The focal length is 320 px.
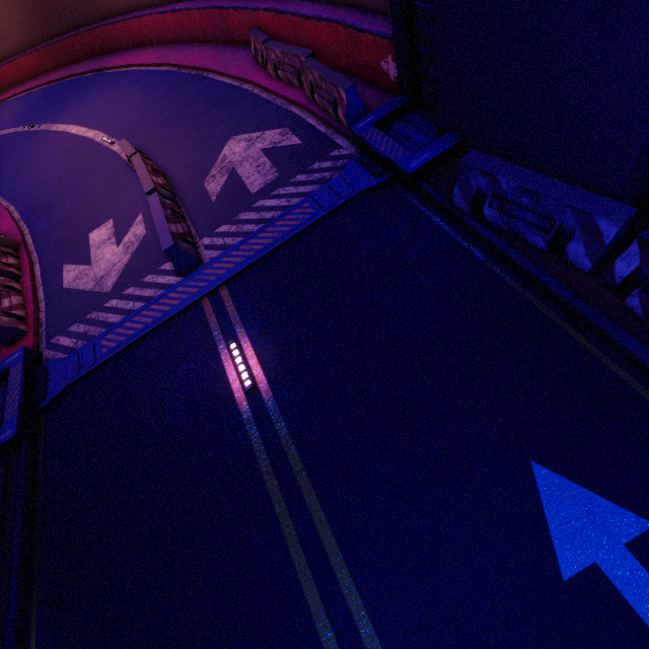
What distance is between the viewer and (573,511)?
376 cm

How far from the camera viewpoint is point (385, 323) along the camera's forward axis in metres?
5.63

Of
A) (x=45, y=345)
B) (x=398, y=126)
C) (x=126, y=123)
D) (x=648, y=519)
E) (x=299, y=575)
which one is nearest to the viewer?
(x=648, y=519)

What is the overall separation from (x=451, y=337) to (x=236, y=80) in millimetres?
13066

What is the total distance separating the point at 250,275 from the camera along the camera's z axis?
7.27 m

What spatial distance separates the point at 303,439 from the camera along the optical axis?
5.17 m

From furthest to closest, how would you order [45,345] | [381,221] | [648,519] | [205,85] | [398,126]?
[205,85] → [45,345] → [398,126] → [381,221] → [648,519]

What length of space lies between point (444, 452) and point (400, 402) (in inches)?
35.8

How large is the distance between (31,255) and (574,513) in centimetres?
1568

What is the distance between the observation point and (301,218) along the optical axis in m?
7.47

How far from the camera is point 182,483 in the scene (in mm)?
5504

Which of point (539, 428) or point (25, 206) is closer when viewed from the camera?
point (539, 428)

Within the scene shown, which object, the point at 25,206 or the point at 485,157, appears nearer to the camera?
the point at 485,157

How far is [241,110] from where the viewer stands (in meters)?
11.1

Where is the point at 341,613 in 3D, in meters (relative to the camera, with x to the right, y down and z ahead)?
(0.21, 3.57, 4.02)

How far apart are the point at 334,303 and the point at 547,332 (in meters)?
3.43

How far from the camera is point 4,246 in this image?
11180 mm

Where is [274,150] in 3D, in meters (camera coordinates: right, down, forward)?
(-1.44, -4.98, 9.30)

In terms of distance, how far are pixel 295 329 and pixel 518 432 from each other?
3.90 metres

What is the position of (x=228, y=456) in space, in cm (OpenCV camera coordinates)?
(-161, 222, 545)

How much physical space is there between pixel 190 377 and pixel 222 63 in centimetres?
1362

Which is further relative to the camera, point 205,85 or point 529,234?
point 205,85

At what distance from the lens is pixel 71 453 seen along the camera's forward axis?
658 centimetres
